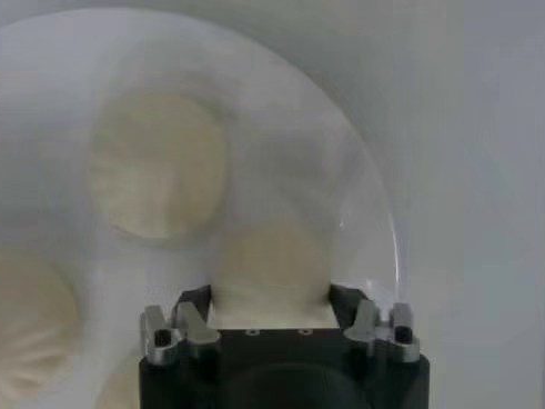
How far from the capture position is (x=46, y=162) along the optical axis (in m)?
0.19

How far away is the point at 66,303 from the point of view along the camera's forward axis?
0.628 ft

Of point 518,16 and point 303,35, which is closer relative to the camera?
point 303,35

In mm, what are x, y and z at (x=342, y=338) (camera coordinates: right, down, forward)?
(30, 58, 159)

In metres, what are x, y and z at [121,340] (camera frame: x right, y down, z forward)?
(-0.090, 0.081, 0.211)

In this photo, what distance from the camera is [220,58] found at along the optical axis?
0.21 m

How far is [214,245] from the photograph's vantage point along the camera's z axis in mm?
226

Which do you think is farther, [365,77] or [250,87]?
[365,77]

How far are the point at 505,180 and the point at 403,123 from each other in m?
0.11

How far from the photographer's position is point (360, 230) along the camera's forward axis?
0.801ft

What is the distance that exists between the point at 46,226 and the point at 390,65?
0.25 m

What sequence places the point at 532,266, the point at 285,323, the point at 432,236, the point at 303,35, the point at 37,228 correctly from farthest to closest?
the point at 532,266 > the point at 432,236 > the point at 303,35 > the point at 285,323 > the point at 37,228

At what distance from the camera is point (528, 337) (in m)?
0.32

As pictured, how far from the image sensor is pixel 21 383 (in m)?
0.17

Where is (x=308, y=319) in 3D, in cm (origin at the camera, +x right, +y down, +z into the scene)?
(2.2, 7.1, 22.6)

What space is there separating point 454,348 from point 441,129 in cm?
17.1

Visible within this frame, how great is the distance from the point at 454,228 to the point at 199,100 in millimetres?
214

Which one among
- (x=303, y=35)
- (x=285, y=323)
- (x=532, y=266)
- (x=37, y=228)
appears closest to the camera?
(x=37, y=228)

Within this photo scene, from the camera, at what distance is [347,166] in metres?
0.24

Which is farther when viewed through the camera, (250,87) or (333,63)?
(333,63)

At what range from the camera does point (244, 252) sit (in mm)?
230

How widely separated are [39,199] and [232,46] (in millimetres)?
138

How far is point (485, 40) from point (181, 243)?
0.28m
